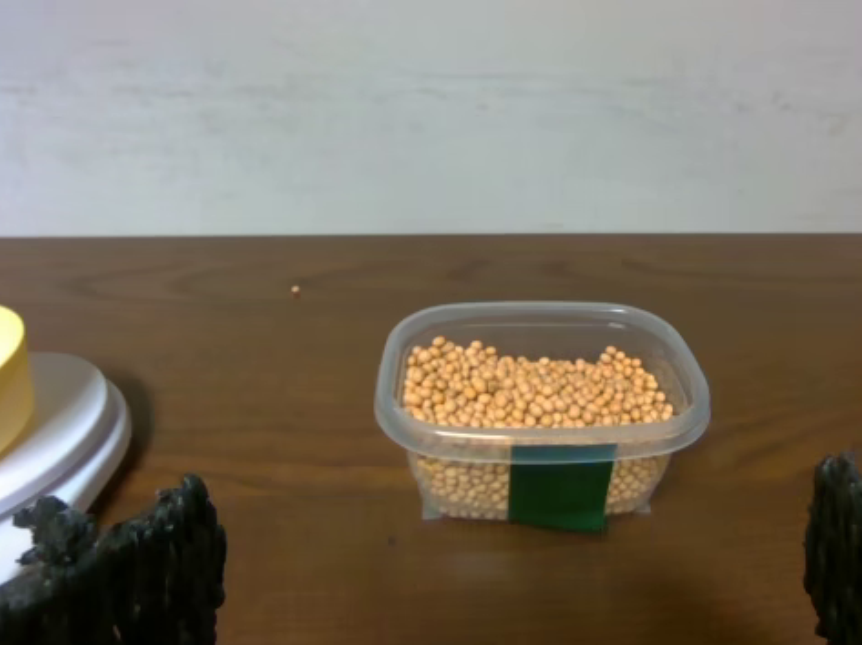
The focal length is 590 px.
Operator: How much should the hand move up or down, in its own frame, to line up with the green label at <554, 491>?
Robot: 11.5 cm down
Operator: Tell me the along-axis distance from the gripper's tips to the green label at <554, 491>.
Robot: 14.8 cm
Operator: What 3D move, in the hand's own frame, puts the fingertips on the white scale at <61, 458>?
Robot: 21.6 cm to the left, 10.8 cm down, 16.0 cm forward
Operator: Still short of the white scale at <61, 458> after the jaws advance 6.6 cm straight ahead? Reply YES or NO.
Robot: YES
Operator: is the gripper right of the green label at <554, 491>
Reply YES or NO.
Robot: NO
